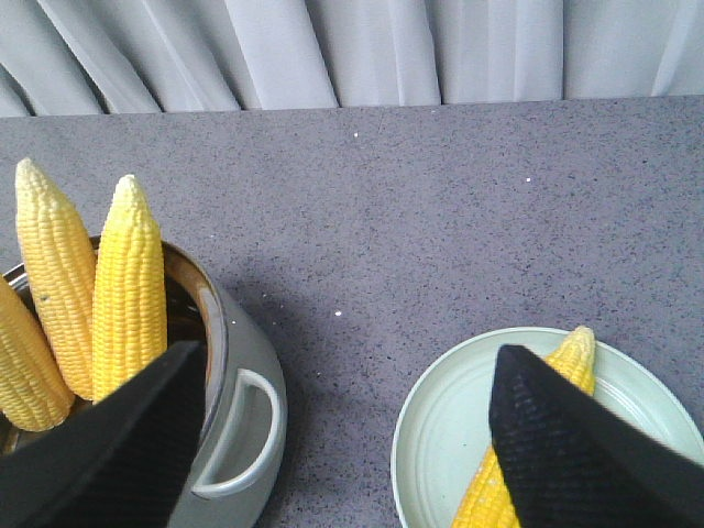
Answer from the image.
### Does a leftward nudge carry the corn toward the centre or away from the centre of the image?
away from the centre

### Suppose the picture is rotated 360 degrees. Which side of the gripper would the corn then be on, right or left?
left

